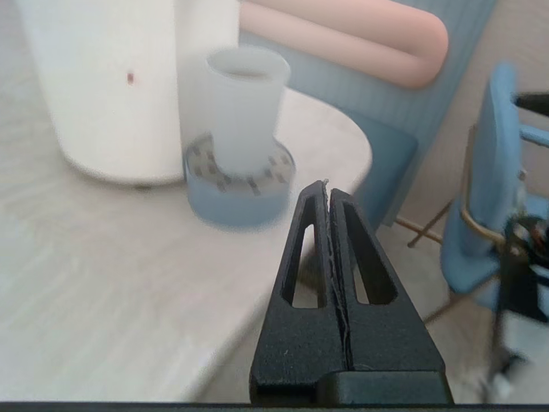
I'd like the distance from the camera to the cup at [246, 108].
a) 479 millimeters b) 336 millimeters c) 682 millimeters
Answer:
b
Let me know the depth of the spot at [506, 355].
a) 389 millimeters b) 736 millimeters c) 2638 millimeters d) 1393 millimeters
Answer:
a
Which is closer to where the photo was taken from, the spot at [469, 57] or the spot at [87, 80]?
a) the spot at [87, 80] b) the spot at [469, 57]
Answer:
a
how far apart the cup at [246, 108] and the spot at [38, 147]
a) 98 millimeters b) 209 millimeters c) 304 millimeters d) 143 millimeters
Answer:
c
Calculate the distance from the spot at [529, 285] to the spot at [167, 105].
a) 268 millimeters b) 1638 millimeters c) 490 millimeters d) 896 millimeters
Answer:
c
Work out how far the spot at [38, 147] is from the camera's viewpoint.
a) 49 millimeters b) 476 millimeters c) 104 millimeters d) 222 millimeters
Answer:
b
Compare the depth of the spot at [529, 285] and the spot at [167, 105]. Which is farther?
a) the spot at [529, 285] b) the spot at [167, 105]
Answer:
a
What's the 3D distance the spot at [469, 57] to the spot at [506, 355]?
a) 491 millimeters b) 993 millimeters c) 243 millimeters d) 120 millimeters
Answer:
b
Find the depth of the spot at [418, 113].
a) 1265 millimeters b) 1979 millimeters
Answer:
a
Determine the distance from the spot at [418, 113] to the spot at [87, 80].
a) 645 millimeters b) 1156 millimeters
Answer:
b
